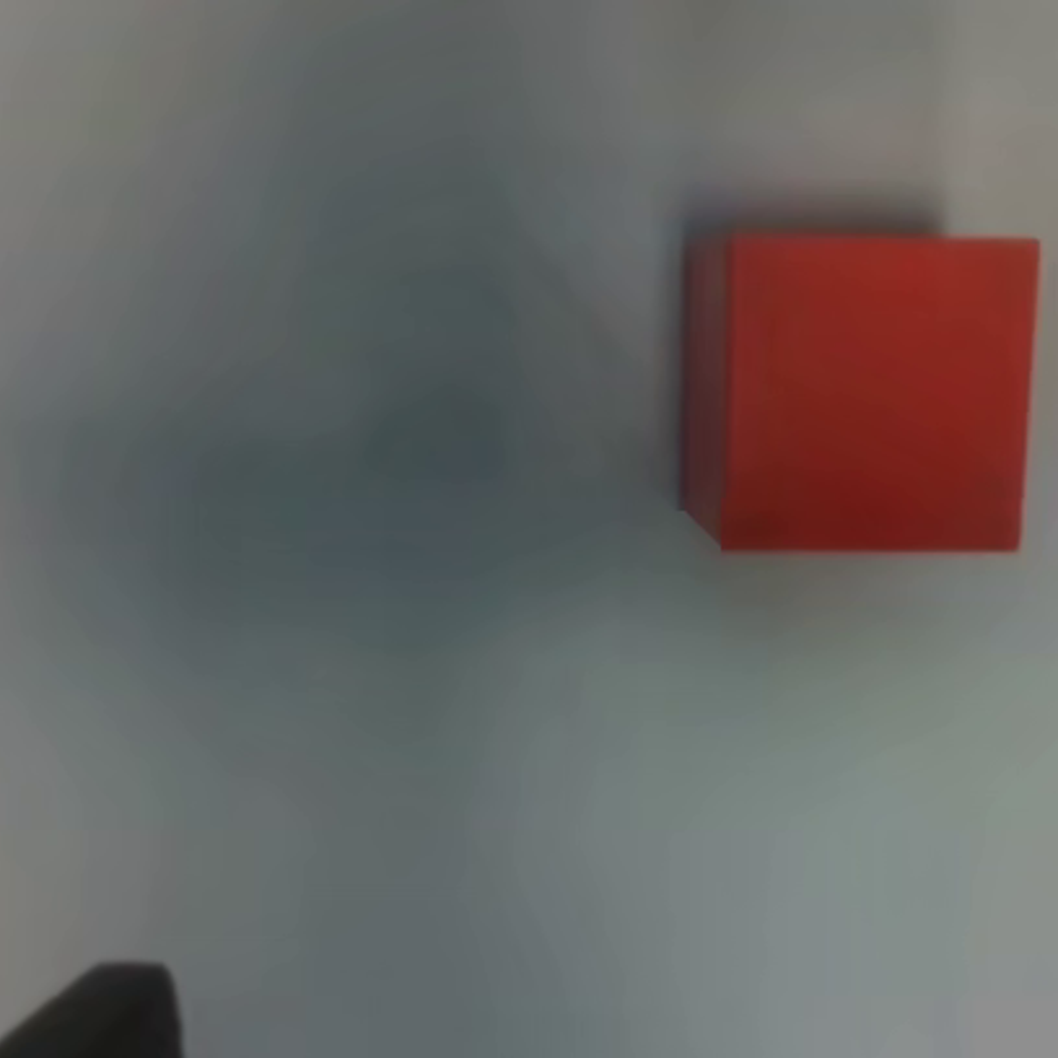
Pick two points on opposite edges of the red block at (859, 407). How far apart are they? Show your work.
Physical size ≈ 3.9 cm
Endpoints: (856, 549), (864, 238)
Size in pixels = sqrt((864 - 856)^2 + (549 - 238)^2) = 311 px
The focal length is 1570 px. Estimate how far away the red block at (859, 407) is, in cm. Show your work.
Distance from the camera = focal length * physical size / size in pixels = 1570 * 3.9 / 311 = 19.7 cm
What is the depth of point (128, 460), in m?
0.23
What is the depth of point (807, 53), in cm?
23.0
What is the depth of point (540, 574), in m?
0.24
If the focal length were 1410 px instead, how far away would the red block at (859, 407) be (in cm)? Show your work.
Distance from the camera = focal length * physical size / size in pixels = 1410 * 3.9 / 311 = 17.7 cm
